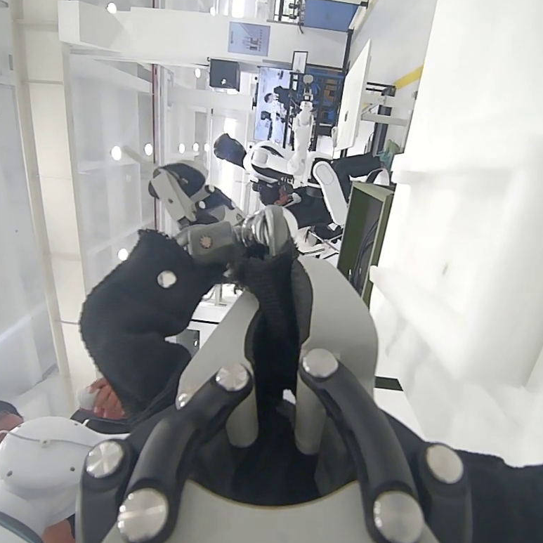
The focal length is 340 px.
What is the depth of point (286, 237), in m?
0.118
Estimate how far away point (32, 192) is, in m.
4.239
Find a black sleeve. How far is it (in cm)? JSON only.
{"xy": [128, 315], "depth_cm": 11.1}
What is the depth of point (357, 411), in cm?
7.6
